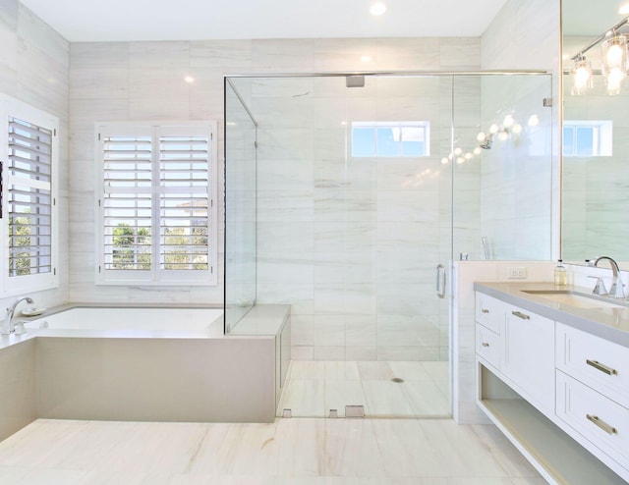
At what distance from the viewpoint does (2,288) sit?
106 inches

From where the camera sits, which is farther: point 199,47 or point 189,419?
point 199,47

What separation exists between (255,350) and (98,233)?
7.08 ft

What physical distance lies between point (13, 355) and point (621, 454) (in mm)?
2822

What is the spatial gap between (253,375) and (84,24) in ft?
10.6

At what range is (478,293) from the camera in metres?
2.19

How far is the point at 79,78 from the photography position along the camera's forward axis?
342 centimetres

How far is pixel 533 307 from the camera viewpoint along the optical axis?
1623 mm

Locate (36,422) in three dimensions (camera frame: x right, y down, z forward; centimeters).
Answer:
(-167, 109, 222)

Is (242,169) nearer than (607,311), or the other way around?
(607,311)

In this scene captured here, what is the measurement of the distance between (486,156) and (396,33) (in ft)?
5.30

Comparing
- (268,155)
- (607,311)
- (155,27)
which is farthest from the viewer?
(155,27)

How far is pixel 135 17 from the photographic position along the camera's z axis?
9.93 ft

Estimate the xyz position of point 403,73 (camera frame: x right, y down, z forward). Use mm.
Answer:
(573, -1092, 2373)

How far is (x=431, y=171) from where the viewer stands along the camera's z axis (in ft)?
7.79

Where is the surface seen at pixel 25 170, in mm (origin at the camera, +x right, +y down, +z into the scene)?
(-2284, -570, 2906)

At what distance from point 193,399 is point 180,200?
1.83 metres

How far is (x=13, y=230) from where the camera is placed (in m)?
2.80

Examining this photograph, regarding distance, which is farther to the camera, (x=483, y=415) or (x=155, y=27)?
(x=155, y=27)

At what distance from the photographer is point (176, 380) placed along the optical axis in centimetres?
223

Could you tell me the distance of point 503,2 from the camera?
281cm

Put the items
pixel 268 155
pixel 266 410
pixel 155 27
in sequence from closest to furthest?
pixel 266 410 → pixel 268 155 → pixel 155 27

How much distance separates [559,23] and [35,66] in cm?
385
